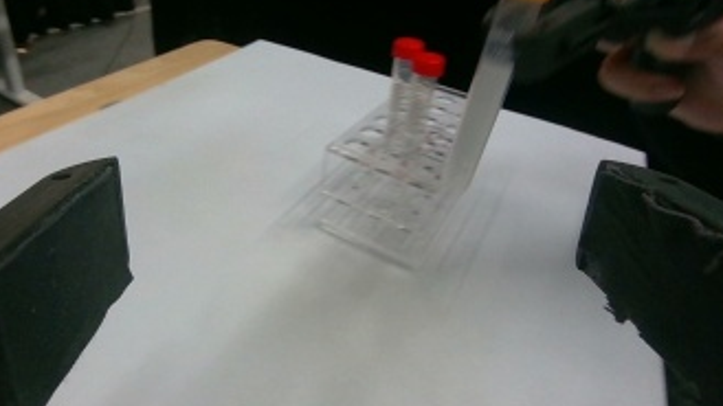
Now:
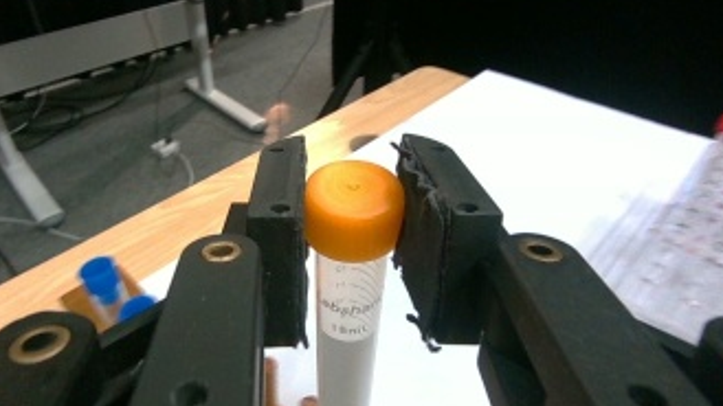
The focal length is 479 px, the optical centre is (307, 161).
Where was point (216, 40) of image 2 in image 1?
[31, 39]
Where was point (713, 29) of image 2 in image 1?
[468, 13]
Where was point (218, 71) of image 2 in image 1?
[32, 71]
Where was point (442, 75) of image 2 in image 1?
[218, 46]
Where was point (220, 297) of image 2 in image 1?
on the gripper
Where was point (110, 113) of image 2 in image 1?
out of view
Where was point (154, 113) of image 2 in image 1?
out of view
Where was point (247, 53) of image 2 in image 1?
[69, 53]
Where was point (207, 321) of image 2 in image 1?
on the gripper
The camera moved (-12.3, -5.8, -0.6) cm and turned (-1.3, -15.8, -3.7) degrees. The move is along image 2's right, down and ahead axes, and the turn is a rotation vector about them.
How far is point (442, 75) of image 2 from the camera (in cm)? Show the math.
Same point in image 1: (218, 46)
Lens distortion: small
Without the rotation = (218, 46) rotated by (1.3, 15.8, 3.7) degrees = (359, 34)
Disparity in x = 359 - 442 = -83 px
Pixels from centre = 359 - 307 = 52 px
Depth = (focal length * move right - pixels from centre * move ahead) / disparity = (479 * (-12.3) - 52 * (-0.6)) / (-83) = (-5891.7 - (-31.2)) / (-83) = -5860.5 / (-83) = 70.6 cm
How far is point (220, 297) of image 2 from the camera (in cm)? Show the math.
Same point in image 1: it moves with the camera, so can't triangulate
Depth by eye ≈ 6.0 cm
